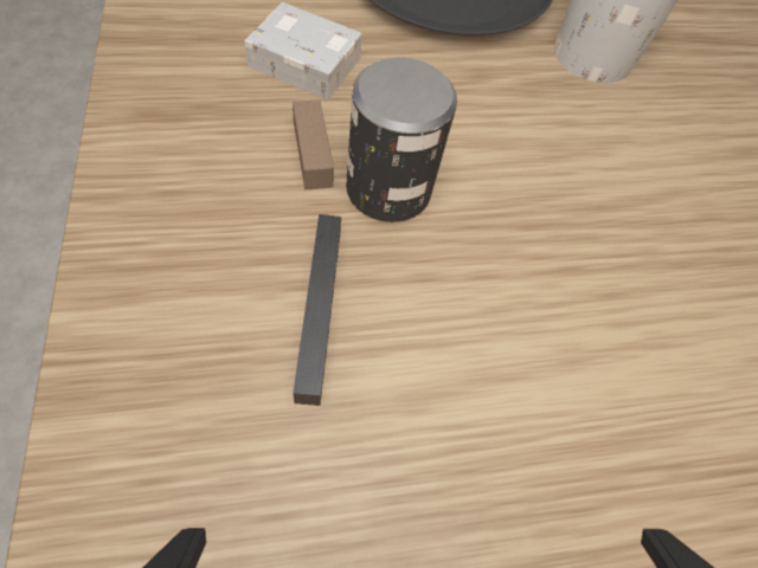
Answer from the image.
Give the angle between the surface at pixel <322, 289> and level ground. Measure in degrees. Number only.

0

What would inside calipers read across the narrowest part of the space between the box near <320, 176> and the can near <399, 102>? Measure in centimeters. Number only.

1.1

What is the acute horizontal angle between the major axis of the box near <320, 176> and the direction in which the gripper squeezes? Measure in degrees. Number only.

79

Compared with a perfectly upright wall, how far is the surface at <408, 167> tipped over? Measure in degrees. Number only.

0

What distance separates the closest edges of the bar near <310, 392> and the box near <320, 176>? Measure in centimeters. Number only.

4.3

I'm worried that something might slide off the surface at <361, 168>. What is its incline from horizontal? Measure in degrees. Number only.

90

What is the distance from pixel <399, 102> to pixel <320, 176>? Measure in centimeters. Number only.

10.9

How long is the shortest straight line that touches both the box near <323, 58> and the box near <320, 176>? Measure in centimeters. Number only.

2.9

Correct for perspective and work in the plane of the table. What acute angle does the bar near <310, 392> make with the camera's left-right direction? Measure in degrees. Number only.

87

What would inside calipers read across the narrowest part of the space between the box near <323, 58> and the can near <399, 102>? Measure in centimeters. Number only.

8.3

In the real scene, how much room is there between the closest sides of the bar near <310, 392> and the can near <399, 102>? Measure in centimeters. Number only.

2.5

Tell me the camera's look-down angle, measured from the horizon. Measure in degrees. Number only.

60

